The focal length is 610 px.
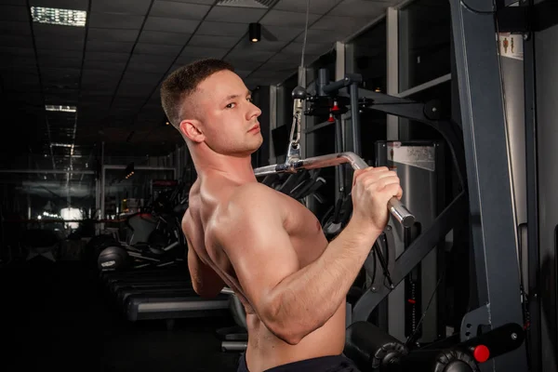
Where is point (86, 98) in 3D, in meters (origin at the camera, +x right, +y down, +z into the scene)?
(-2.90, -1.32, 9.16)

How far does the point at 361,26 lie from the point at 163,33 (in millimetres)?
1909

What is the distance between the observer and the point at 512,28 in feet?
6.61

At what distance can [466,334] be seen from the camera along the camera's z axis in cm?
186

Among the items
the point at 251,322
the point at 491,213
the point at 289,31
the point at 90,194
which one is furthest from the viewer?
the point at 90,194

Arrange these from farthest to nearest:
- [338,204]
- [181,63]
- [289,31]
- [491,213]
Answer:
[181,63] → [289,31] → [338,204] → [491,213]

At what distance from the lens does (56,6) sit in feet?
16.5

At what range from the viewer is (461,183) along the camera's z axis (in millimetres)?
3291

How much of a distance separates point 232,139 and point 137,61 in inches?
239

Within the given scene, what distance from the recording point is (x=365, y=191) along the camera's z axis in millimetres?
1103

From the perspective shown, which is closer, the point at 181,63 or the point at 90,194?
the point at 181,63

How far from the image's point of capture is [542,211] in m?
2.04

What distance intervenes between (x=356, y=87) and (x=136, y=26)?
3.02 meters

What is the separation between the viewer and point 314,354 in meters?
1.30

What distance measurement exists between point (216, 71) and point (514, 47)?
1290mm

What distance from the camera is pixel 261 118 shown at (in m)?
8.50

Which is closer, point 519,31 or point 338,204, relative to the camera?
point 519,31

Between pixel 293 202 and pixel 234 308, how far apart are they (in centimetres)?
291

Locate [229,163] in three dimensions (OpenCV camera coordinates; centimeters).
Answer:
(-11, -5, 139)

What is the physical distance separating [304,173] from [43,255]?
740cm

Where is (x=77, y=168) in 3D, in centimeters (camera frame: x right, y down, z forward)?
(-570, -49, 1727)

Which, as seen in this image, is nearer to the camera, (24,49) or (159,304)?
(159,304)

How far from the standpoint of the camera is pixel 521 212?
2326 mm
